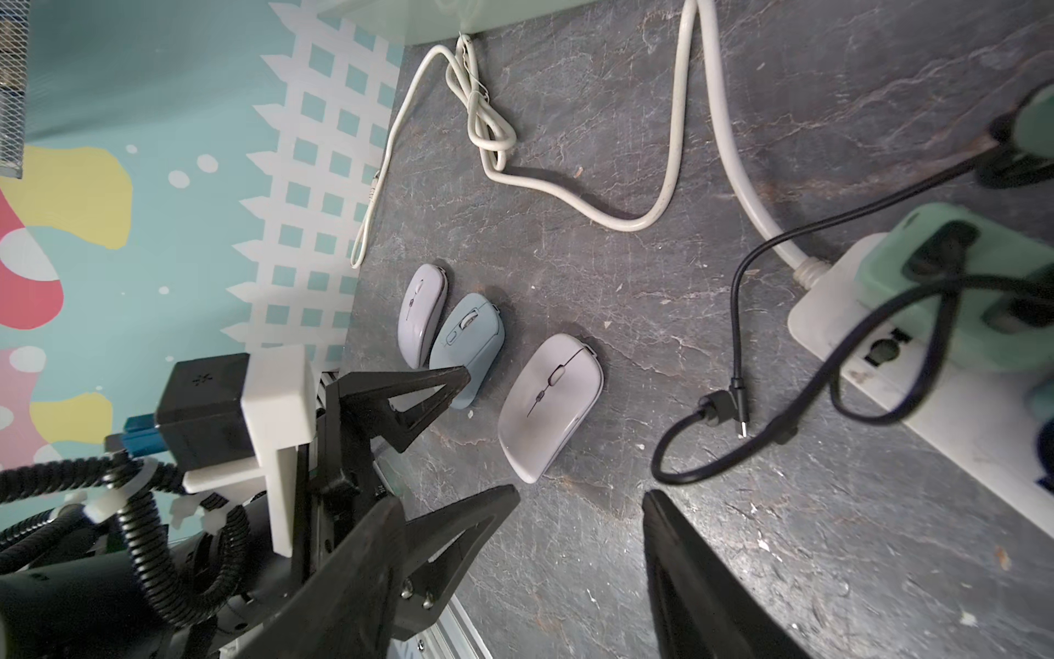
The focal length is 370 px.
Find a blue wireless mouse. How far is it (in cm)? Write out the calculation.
Position in the image: (470, 339)
Opposite edges: (436, 335), (491, 364)
Size in the image = √((491 − 436)² + (364 − 335)²) = 62 px
Actual size ≈ 5.7 cm
Depth = focal length × actual size ÷ size in the image = 370 × 5.7 ÷ 62 = 34.0 cm
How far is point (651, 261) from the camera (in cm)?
23.8
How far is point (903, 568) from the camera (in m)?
0.151
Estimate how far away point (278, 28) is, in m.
0.493
